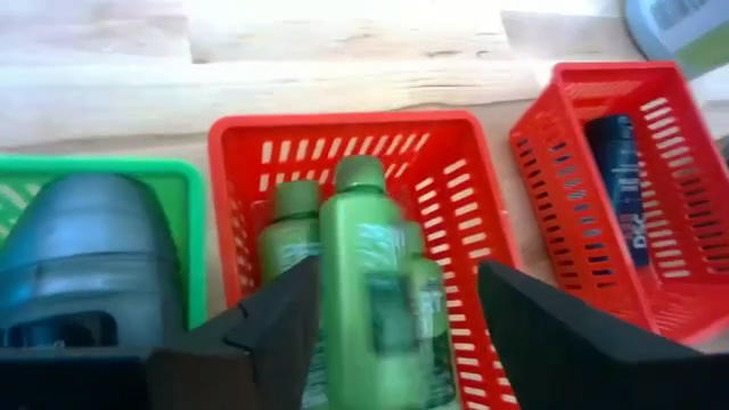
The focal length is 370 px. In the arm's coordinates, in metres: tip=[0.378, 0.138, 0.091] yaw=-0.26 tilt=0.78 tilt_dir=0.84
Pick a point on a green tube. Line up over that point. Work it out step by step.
Green tube: pixel (365, 296)
Going straight down, the gripper lands at: (357, 286)
Offset right in the picture ≈ 0.003 m
Offset up in the picture ≈ -0.003 m
Picture right, in the arm's axes = (cos(yaw), sin(yaw)) = (cos(-0.26), sin(-0.26)) = (0.966, -0.257)
Picture up, in the arm's axes = (-sin(yaw), cos(yaw)) = (0.257, 0.966)
Move = offset right × picture right + offset up × picture up = 0.003 × (0.966, -0.257) + (-0.003) × (0.257, 0.966) = (0.002, -0.004) m
Goal = tip + move = (0.378, 0.138) + (0.002, -0.004) = (0.380, 0.134) m
Distance to move = √(0.002² + (-0.004)²) = 0.004 m
Lined up before the move (within 0.02 m)? 0.004 < 0.02, so yes
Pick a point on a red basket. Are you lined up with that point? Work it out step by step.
Red basket: pixel (342, 148)
Going straight down, the gripper lands at: (357, 286)
Offset right in the picture ≈ -0.006 m
Offset up in the picture ≈ 0.058 m
Picture right, in the arm's axes = (cos(yaw), sin(yaw)) = (cos(-0.26), sin(-0.26)) = (0.966, -0.257)
Picture up, in the arm's axes = (-sin(yaw), cos(yaw)) = (0.257, 0.966)
Move = offset right × picture right + offset up × picture up = -0.006 × (0.966, -0.257) + 0.058 × (0.257, 0.966) = (0.009, 0.058) m
Goal = tip + move = (0.378, 0.138) + (0.009, 0.058) = (0.387, 0.196) m
Distance to move = √(0.009² + 0.058²) = 0.059 m
Lined up (within 0.02 m)? 0.059 ≥ 0.02, so no
